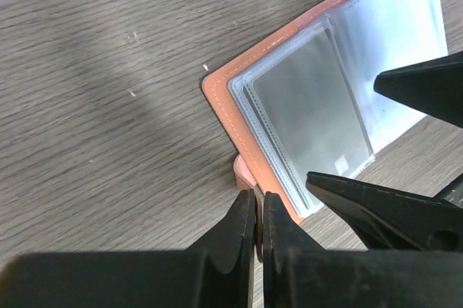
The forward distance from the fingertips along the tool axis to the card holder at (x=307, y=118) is 53 mm.
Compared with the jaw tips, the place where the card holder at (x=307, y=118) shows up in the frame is higher.
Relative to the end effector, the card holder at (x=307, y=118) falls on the right.
